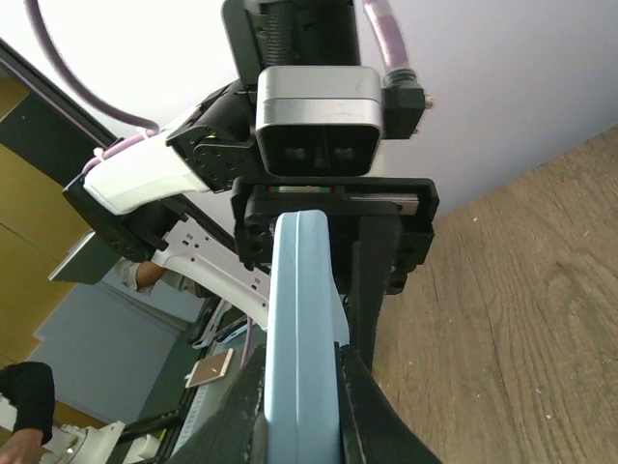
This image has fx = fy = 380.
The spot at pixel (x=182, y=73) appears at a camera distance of 66.2 centimetres.
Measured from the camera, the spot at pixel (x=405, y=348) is 53.9 centimetres away.
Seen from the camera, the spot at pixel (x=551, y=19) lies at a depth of 53.5 centimetres.
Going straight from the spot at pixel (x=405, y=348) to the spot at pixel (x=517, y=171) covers 39.6 centimetres.
